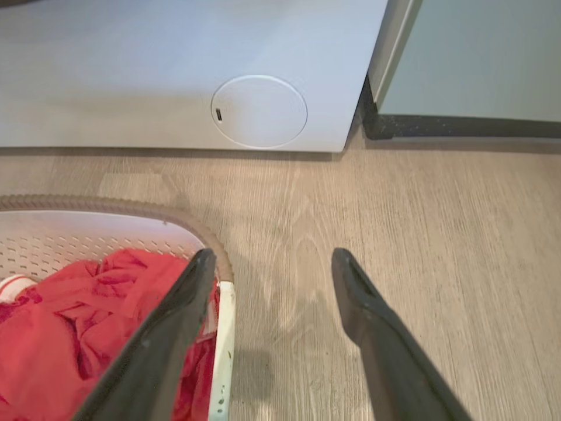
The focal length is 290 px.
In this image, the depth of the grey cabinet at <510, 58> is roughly 27.7 cm.
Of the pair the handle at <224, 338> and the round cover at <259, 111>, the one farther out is the round cover.
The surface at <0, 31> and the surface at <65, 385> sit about 31.8 cm from each other.
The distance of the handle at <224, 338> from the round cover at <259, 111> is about 24.4 cm.
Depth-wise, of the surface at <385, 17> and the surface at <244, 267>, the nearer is the surface at <385, 17>.
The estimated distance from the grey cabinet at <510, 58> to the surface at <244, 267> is 35.3 cm.
